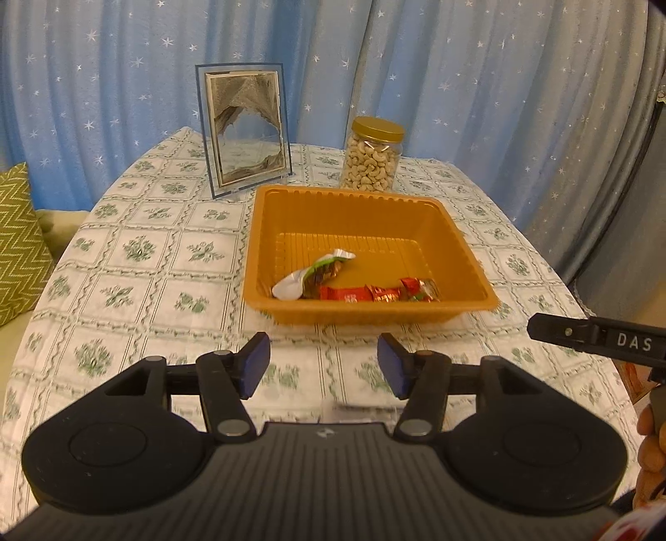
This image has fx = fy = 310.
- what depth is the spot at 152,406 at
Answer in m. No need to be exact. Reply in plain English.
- Roughly 0.06 m.
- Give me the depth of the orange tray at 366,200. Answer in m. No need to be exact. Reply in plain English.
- 0.43 m.
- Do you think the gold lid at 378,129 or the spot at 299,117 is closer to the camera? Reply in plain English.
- The gold lid at 378,129, I think.
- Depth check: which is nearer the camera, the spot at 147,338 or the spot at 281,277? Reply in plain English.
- The spot at 147,338, it seems.
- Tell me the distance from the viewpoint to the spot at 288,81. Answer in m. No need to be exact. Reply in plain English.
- Looks like 0.69 m.
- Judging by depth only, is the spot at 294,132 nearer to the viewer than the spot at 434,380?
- No.
